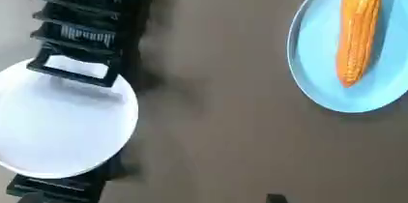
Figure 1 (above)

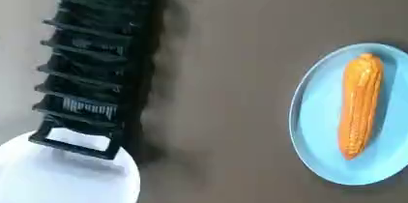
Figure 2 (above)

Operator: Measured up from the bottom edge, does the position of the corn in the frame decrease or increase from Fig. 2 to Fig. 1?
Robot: increase
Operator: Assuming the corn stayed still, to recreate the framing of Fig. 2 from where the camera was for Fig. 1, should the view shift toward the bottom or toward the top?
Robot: toward the top
